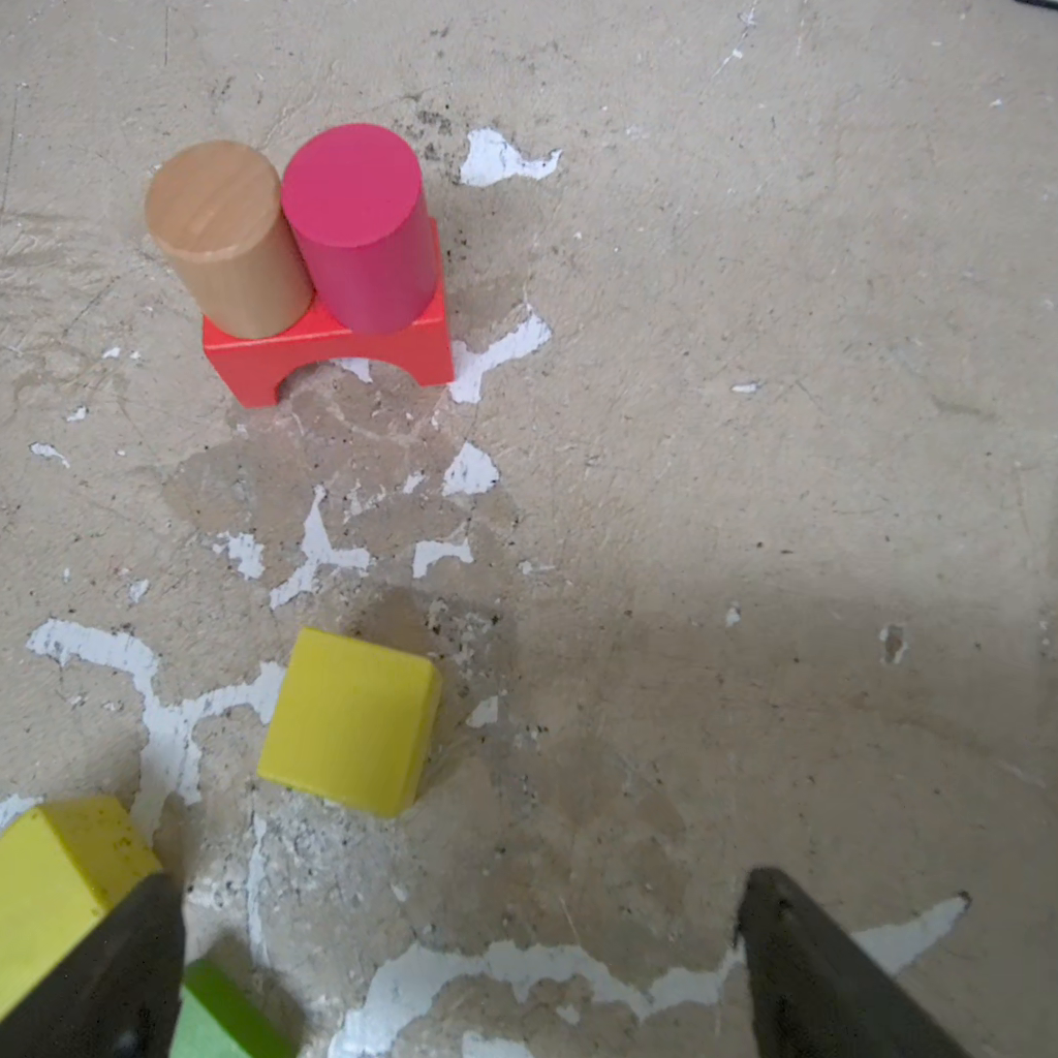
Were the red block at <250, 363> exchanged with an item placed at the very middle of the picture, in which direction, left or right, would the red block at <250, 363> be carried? right
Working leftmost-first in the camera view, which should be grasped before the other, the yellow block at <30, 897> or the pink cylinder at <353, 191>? the yellow block
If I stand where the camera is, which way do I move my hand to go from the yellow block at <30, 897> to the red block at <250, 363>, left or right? right
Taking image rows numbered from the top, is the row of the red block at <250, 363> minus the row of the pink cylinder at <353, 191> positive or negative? positive
